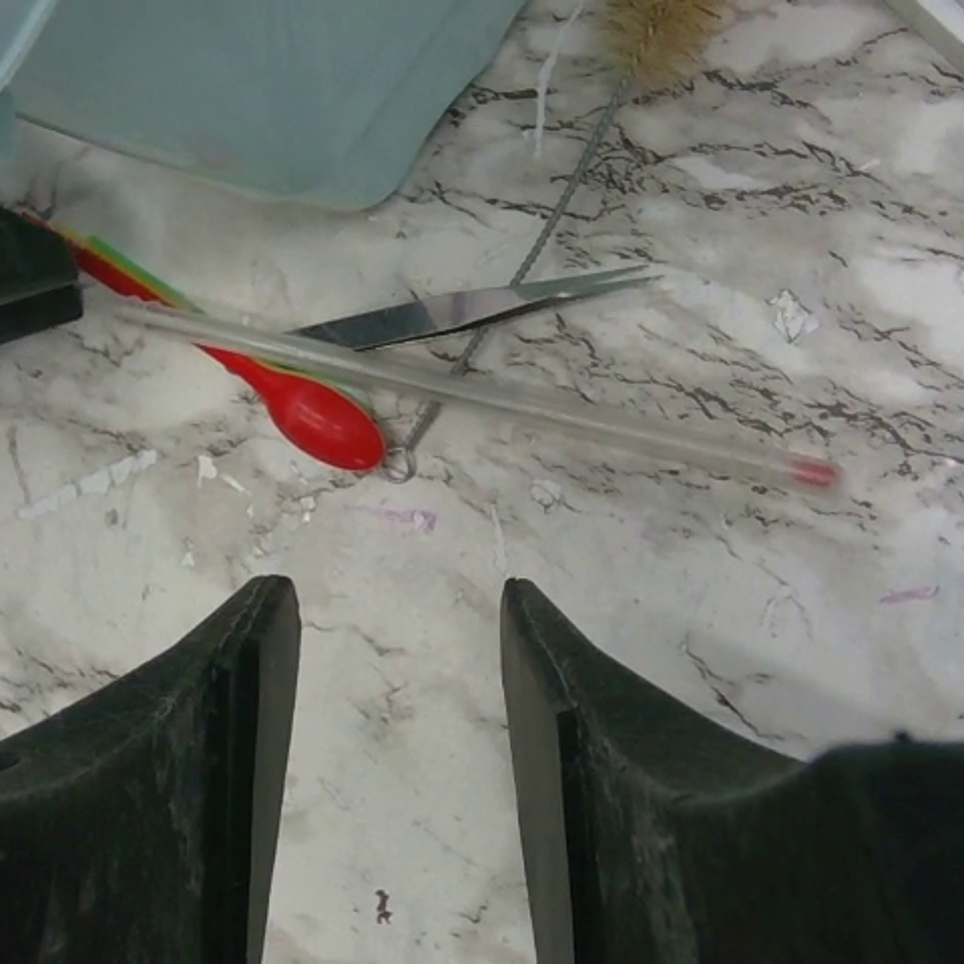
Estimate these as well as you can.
For someone facing the lens head-on, which arm, right or left, could reach the bristle brush @ (661,59) without crossing their body?
left
After a vertical flip of this frame, where would the bristle brush @ (661,59) appear: right or left?
right
